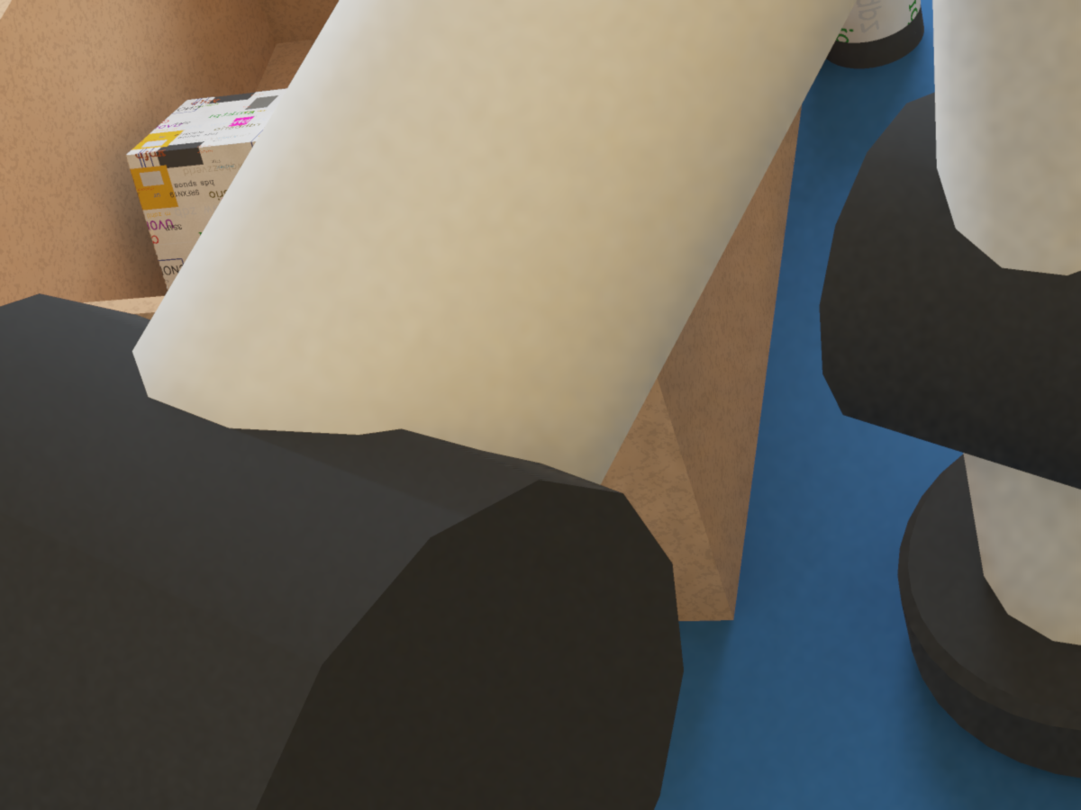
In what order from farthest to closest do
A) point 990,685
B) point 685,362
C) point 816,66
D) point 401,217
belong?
point 685,362
point 990,685
point 816,66
point 401,217

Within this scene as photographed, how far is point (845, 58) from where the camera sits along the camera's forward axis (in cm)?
90.2

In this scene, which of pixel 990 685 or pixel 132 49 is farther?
pixel 132 49

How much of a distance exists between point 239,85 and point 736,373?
388 mm

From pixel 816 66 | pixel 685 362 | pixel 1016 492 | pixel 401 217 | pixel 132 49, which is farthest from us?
pixel 132 49

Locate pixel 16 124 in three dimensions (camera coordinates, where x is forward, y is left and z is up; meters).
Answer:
(0.802, 0.216, 0.116)

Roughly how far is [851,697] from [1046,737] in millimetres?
77

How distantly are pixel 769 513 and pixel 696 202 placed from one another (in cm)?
42.3

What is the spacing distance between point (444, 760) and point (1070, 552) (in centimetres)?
34.7

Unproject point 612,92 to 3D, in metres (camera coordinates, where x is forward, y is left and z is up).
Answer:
(0.305, -0.011, 0.049)

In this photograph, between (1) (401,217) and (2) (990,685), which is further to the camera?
(2) (990,685)

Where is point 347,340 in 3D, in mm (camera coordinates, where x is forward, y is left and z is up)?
(294, 29, 10)

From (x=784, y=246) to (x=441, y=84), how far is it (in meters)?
0.542

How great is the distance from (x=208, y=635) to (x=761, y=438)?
513mm

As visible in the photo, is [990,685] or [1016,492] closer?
[1016,492]

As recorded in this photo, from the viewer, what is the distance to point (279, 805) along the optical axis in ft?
0.823

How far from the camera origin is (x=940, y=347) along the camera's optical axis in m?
0.532

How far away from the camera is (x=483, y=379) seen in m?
0.297

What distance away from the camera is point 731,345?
0.720 m

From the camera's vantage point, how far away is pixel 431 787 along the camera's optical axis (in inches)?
10.91

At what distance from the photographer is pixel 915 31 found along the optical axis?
0.898m

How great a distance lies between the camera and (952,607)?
24.96 inches

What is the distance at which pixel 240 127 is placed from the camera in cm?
85.2
